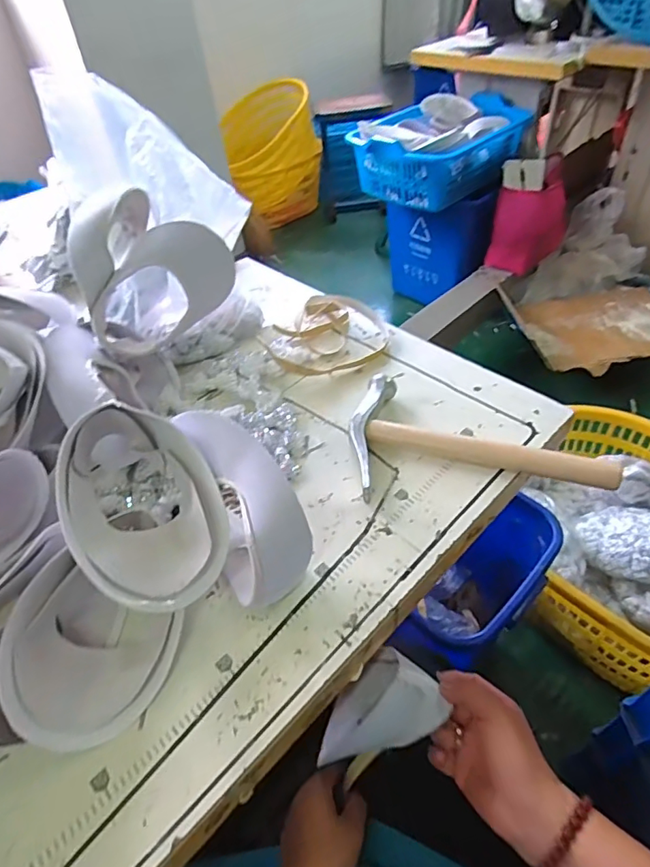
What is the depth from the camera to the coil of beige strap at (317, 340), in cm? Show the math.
Edge pixels: (261, 339), (389, 339)
Real size across the line of sight ~ 15.2 cm
Size in pixels = 389 - 261 = 128 px
Focal length ~ 510 px
Depth = focal length * real size / size in pixels = 510 * 15.2 / 128 = 60.6 cm
